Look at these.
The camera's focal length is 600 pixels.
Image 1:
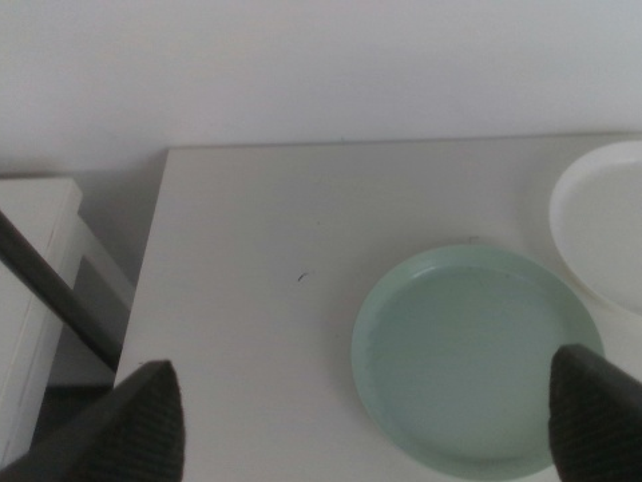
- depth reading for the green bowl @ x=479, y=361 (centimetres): 45.9
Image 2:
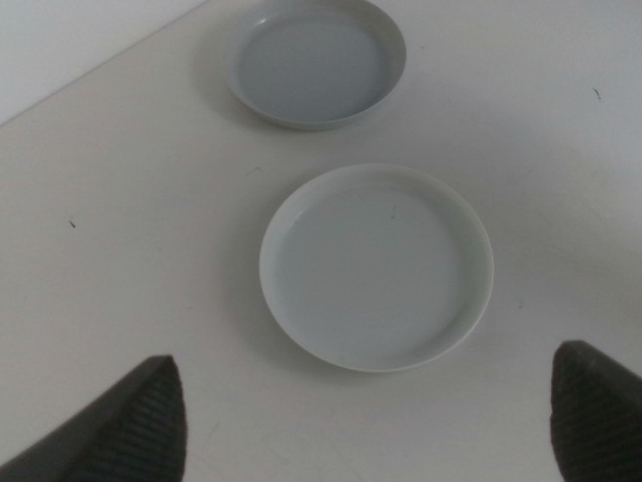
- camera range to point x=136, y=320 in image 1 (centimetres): 52.2
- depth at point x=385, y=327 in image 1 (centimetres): 48.4
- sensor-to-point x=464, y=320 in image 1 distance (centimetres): 48.0
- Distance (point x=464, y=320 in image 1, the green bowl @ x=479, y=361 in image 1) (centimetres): 3.7
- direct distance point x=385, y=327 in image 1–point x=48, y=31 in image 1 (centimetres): 37.1
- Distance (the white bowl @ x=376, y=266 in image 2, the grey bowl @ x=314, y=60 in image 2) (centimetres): 28.0
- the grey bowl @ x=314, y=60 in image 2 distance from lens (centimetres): 67.1
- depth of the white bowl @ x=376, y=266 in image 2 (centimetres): 50.4
